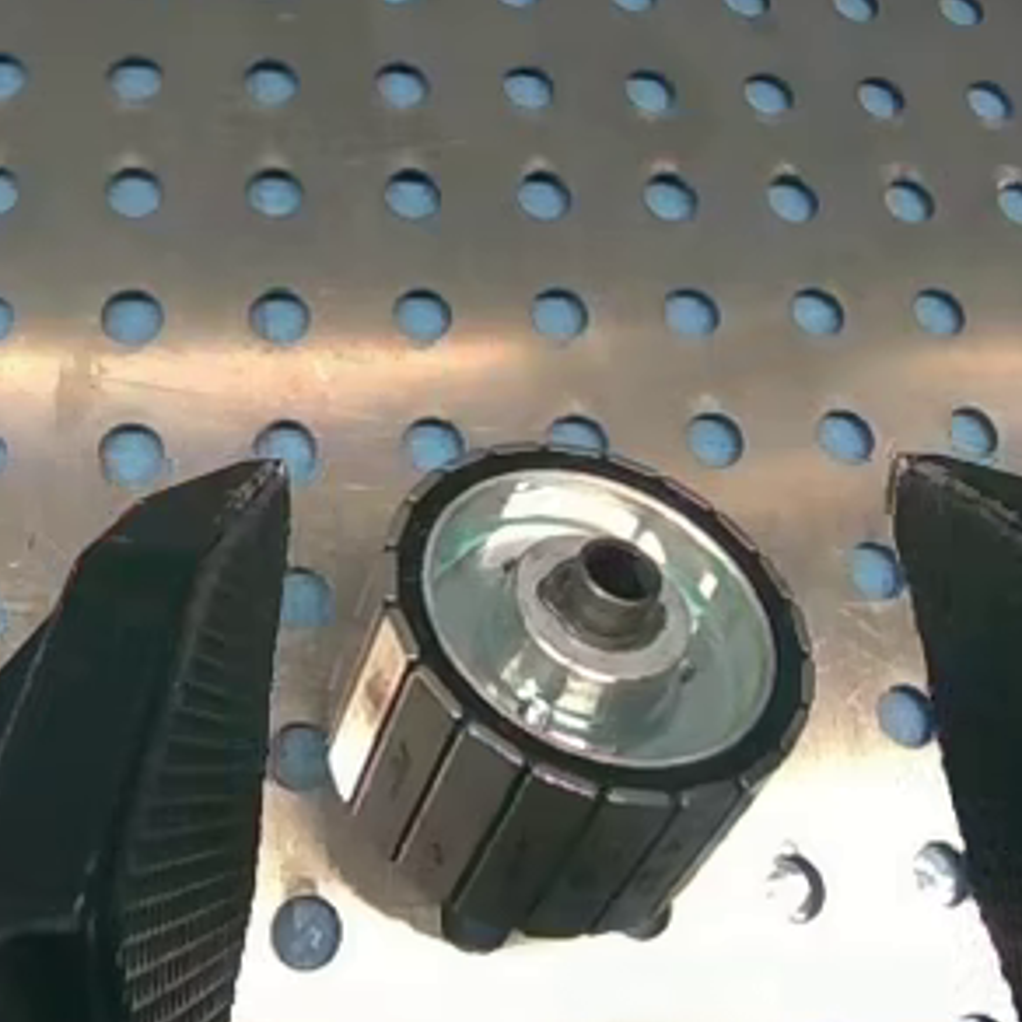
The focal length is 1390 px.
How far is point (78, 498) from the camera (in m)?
0.156
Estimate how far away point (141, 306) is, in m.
0.169
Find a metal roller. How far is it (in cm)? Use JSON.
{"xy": [582, 670], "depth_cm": 12.6}
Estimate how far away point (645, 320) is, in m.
0.180
